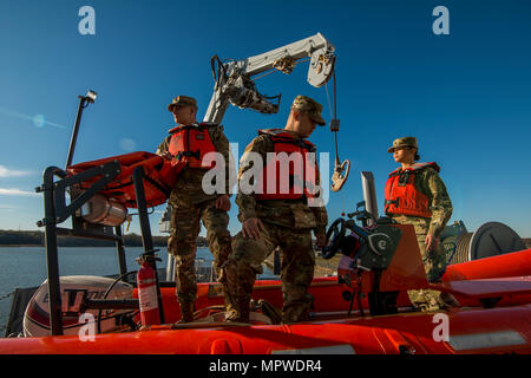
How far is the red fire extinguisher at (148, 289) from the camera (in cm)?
184.1
